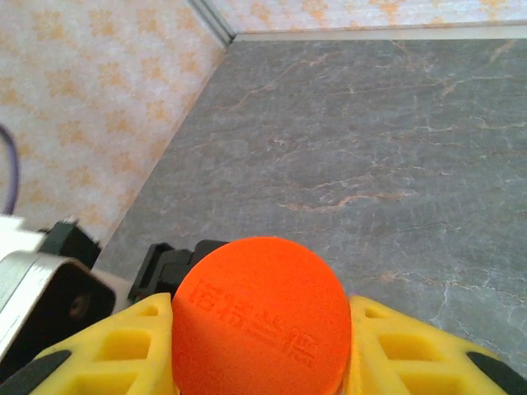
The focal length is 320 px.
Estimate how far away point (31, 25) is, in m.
0.55
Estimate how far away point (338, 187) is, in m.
0.45
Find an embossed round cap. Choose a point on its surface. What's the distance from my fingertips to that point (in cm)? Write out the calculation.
Where the fingertips would meet: pixel (268, 315), depth ≈ 9.3 cm
Embossed round cap: pixel (262, 324), depth ≈ 7.7 cm
Ahead = object depth − fingertip depth = 7.7 − 9.3 = -1.6 cm
Right of the fingertips ≈ -0.1 cm
Down from the fingertips ≈ -0.4 cm
Straight-line distance = √(ahead² + right² + down²) = √((-1.6)² + (-0.1)² + (-0.4)²) = 1.7 cm
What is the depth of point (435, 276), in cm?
34.0
